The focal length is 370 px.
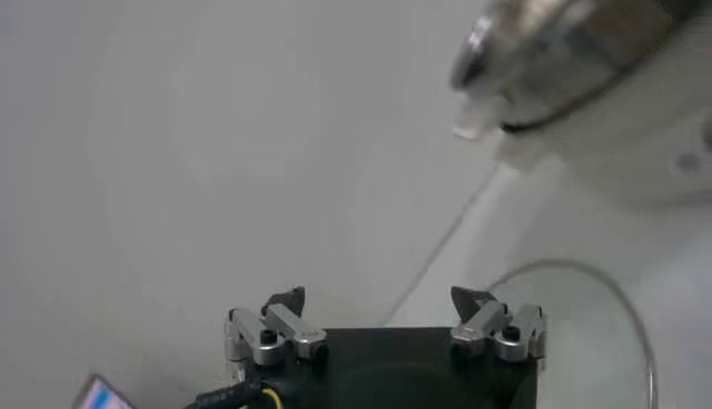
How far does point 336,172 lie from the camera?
70.4 centimetres

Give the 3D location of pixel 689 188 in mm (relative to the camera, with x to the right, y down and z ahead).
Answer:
(274, -16, 301)

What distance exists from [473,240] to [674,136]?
0.380 m

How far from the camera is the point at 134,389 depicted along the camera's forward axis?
807 millimetres

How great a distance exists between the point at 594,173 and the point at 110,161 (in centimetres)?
78.2

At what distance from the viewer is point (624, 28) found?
0.750 ft

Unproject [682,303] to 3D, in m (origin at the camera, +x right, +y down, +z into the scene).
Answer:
(0.254, 0.075, 0.284)

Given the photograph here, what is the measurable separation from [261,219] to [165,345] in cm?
35.9

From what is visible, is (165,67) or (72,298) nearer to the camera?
(165,67)

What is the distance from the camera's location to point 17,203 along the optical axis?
2.304 feet

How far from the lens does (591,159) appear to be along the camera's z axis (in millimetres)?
333

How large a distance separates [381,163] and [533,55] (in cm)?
45.0

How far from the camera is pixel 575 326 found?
1.175 ft

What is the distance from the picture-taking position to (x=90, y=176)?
0.695 metres

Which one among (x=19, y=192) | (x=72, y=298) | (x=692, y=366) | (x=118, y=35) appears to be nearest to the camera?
(x=692, y=366)

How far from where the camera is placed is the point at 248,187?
70.8 cm

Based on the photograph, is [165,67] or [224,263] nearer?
[165,67]

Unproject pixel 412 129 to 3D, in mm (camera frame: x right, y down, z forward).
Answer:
(99, -148, 690)

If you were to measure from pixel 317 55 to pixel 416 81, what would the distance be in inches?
7.33

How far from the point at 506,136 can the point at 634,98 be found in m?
0.139

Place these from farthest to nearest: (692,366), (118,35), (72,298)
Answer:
(72,298)
(118,35)
(692,366)

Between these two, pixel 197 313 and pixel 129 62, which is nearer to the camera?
pixel 129 62

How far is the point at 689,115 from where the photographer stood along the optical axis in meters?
0.255
